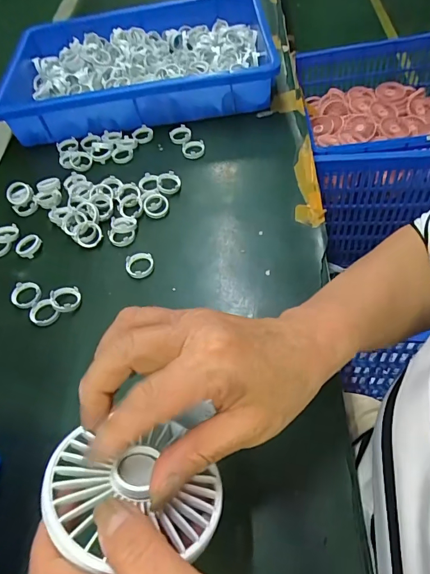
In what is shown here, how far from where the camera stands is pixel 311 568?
0.840 feet

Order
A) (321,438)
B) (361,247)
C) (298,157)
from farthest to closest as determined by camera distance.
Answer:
1. (361,247)
2. (298,157)
3. (321,438)

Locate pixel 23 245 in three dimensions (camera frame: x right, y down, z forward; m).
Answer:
(-0.207, -0.044, 0.436)

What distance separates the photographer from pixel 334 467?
0.970 feet

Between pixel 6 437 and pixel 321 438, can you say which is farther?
pixel 6 437

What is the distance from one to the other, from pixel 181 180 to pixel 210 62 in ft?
0.667

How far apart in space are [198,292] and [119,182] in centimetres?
17.5

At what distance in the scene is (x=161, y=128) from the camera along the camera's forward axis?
1.729 ft

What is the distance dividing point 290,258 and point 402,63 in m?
1.374

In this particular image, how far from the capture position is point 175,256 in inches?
16.15

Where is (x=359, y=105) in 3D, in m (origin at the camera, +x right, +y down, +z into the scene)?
(0.432, -0.543, 1.209)

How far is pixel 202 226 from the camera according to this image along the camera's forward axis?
1.412 ft

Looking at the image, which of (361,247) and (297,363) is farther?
(361,247)

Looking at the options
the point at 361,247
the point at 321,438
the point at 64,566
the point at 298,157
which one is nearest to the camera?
the point at 64,566

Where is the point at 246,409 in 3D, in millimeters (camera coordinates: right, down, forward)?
(16, 60, 199)

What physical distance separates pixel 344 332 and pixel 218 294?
0.158 metres

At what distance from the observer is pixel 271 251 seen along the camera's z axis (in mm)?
405

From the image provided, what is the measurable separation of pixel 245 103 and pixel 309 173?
0.443ft

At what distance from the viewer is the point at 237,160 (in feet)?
1.599

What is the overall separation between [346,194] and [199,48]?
61.9 centimetres

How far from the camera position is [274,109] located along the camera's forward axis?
1.757 ft

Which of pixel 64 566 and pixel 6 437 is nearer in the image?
pixel 64 566

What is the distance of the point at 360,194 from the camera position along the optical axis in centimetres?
103.5
